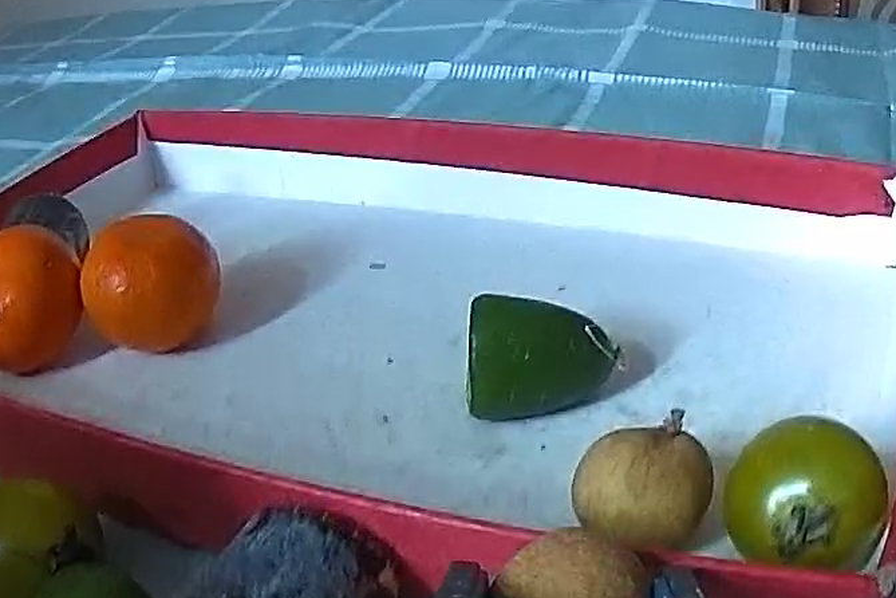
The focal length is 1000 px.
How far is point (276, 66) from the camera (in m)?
0.535
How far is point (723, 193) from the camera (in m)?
0.325
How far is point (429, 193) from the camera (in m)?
0.358
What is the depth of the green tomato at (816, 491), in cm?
20.6
